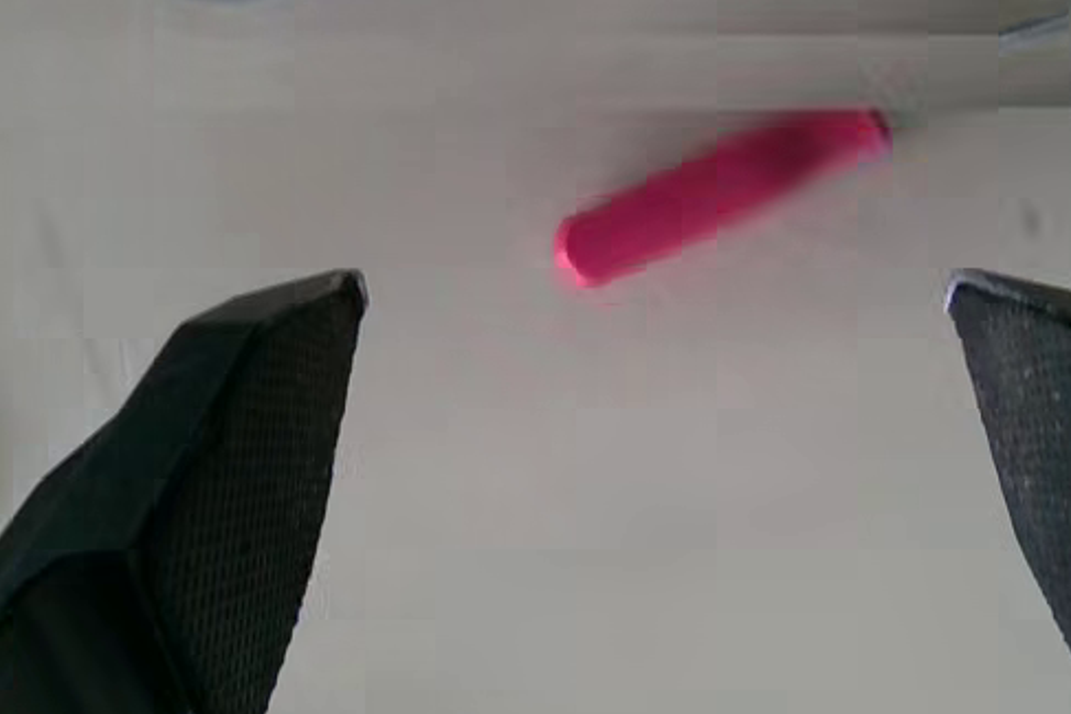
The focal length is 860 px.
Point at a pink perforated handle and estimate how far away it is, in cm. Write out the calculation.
Pixel: (715, 190)
Edge pixels: (560, 263), (878, 112)
Size in the image = sqrt((878 - 560)**2 + (263 - 112)**2) = 352 px
Real size ~ 9.0 cm
Depth = focal length * real size / size in the image = 860 * 9.0 / 352 = 22.0 cm
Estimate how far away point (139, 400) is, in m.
0.065
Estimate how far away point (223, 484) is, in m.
0.064
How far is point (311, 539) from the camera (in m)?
0.083
